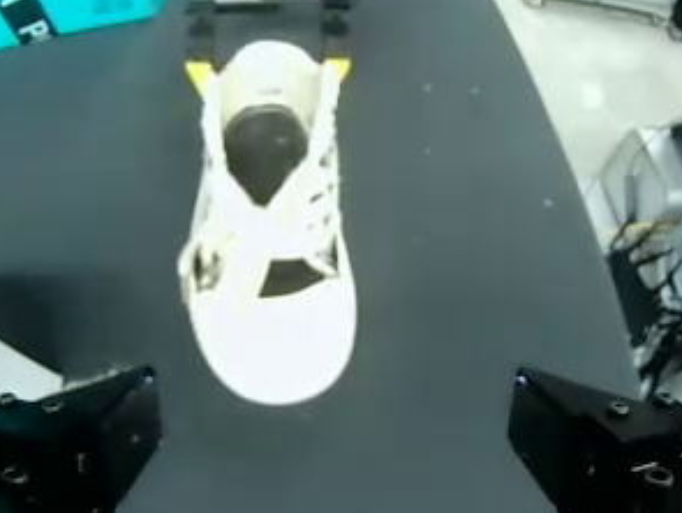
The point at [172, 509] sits 24cm from the camera.
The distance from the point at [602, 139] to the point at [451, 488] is 145cm.
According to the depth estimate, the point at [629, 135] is 97cm from the camera.
